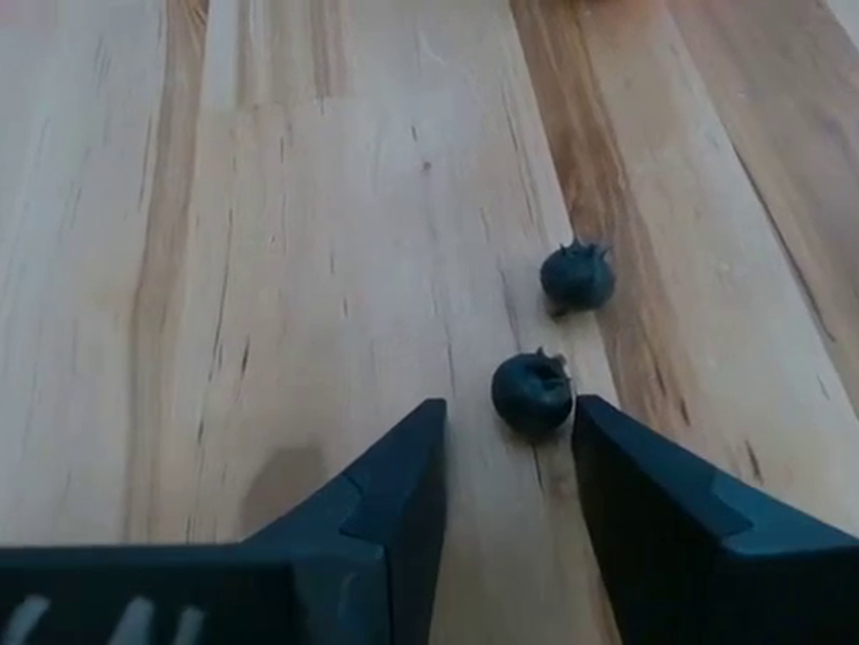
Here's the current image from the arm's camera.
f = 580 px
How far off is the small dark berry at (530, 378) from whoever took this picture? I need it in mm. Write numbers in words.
One hundred four millimetres.
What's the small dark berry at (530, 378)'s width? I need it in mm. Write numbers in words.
Fourteen millimetres.
